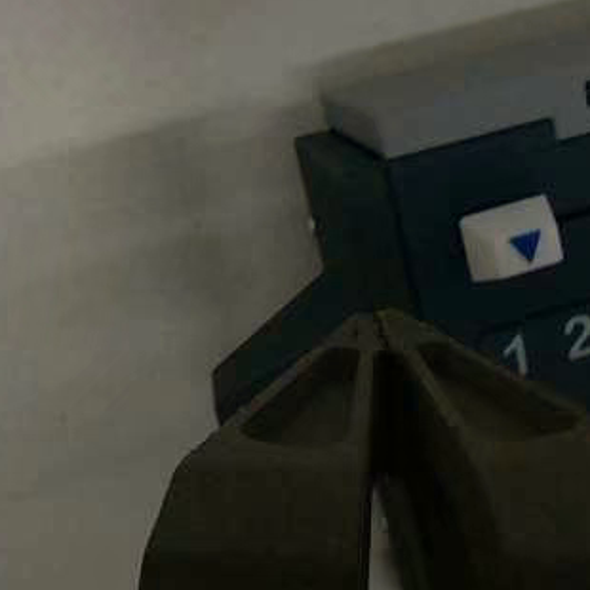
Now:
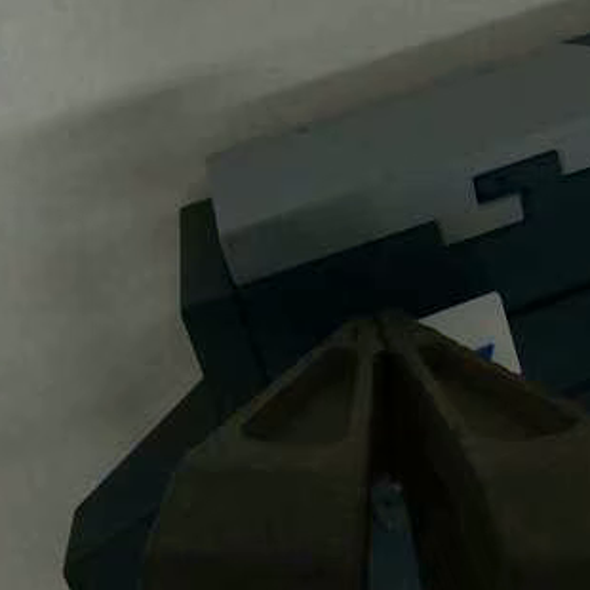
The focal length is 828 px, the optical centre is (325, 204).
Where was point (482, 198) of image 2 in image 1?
out of view
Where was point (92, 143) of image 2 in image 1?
[216, 79]
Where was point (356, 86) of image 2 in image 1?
[449, 46]
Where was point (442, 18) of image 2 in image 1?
out of view
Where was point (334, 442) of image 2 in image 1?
on the gripper
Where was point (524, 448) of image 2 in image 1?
on the gripper
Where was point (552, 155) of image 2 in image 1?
out of view
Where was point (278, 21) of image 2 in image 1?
out of view
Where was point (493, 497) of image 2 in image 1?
on the gripper
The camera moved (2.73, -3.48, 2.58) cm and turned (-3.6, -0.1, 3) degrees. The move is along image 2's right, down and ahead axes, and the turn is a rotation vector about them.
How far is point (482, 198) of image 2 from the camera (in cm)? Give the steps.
Same point in image 1: out of view, so can't triangulate
Estimated depth ≈ 14.7 cm
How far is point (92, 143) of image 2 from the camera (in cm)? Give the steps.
Same point in image 1: (216, 79)
Lens distortion: small
Without the rotation = (216, 79) rotated by (3.6, 0.1, -3) degrees = (208, 31)
Shift in x = 208 - 92 = 116 px
Pixels from centre = 208 - 325 = -117 px
Depth = (focal length × move right - pixels from centre × move ahead) / shift = (828 × 2.73 - (-117) × 2.58) / 116 = (2260.44 - (-301.86)) / 116 = 2562.3 / 116 = 22.1 cm
